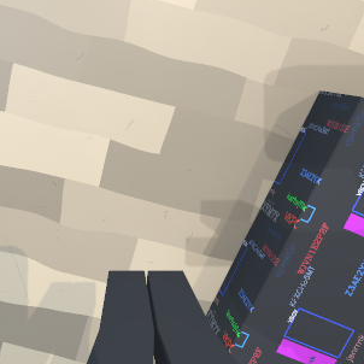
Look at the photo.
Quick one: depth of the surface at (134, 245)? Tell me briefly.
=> Around 274 mm.
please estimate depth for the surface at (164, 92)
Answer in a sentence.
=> It's about 254 mm away.
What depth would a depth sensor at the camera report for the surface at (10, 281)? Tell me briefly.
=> About 267 mm.
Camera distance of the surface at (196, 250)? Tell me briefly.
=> About 281 mm from the camera.
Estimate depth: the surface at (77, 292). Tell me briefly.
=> 276 mm, roughly.
